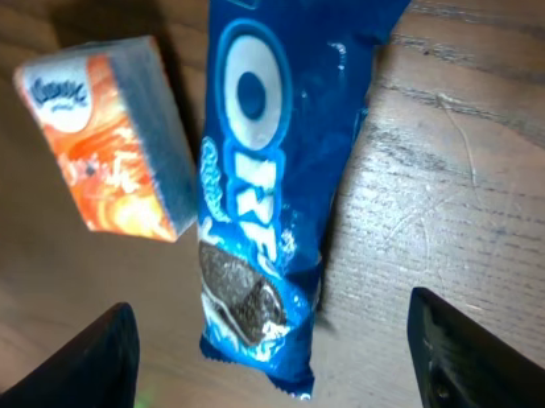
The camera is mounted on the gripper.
How far away is the pack @ column 279, row 177 from the hand's fingertips? Tell me briefly.
About 4.1 centimetres.

